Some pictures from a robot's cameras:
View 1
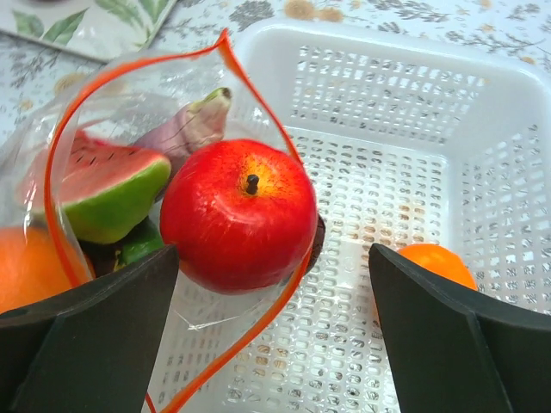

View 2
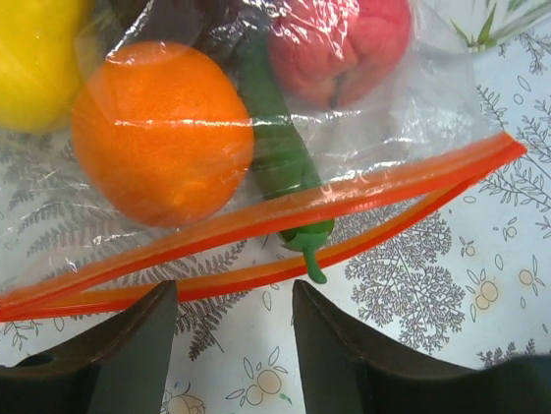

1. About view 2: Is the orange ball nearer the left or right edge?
left
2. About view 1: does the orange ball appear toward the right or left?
left
